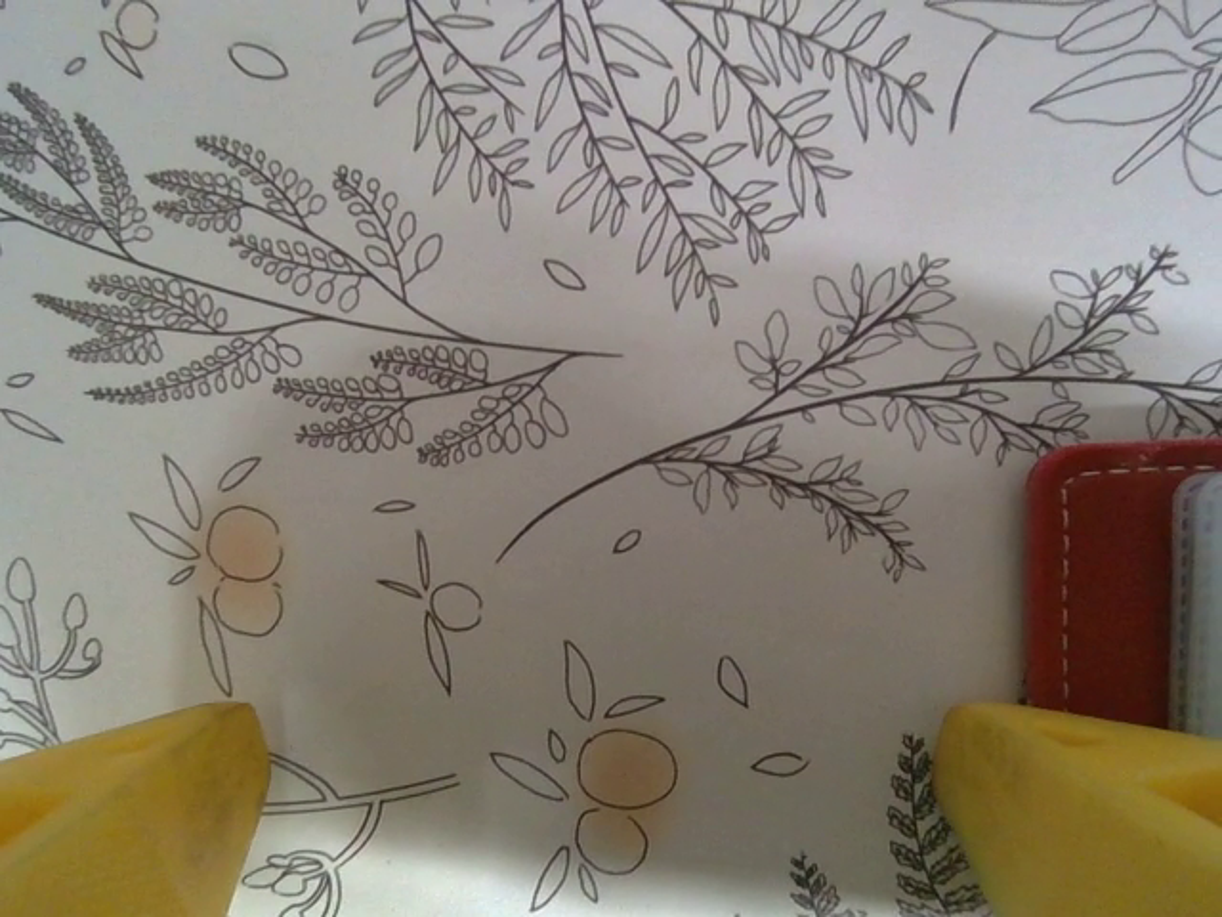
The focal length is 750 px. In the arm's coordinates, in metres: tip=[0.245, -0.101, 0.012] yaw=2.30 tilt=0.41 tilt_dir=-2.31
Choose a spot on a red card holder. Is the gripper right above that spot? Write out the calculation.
Red card holder: pixel (1100, 497)
Going straight down, the gripper lands at: (632, 727)
Offset right in the image ≈ 0.057 m
Offset up in the image ≈ 0.029 m
Image right, in the arm's axes = (cos(yaw), sin(yaw)) = (cos(2.30), sin(2.30)) = (-0.666, 0.746)
Image up, in the arm's axes = (-sin(yaw), cos(yaw)) = (-0.746, -0.666)
Move = offset right × image right + offset up × image up = 0.057 × (-0.666, 0.746) + 0.029 × (-0.746, -0.666) = (-0.060, 0.023) m
Target = tip + move = (0.245, -0.101) + (-0.060, 0.023) = (0.185, -0.078) m
Distance to move = √((-0.060)² + 0.023²) = 0.064 m
Lined up (within 0.02 m)? 0.064 ≥ 0.02, so no
